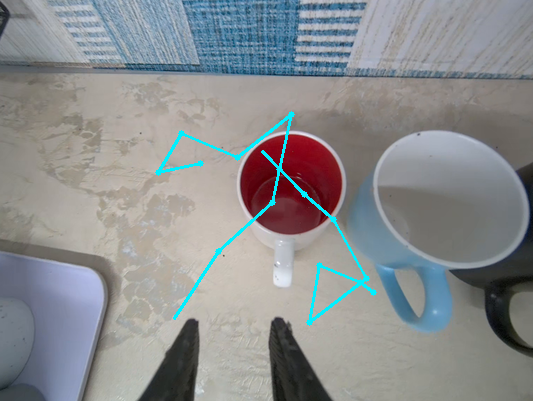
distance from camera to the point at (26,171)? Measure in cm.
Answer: 29.1
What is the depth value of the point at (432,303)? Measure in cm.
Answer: 15.3
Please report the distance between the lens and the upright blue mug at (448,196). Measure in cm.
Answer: 20.5
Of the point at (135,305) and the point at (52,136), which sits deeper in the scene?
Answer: point at (52,136)
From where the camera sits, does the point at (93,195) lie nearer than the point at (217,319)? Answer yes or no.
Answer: No
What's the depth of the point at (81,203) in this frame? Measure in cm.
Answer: 27.4
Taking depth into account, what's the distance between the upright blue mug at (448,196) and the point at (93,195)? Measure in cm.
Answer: 36.9
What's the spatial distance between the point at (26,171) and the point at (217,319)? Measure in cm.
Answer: 32.9
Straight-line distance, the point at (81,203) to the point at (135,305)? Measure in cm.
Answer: 14.5
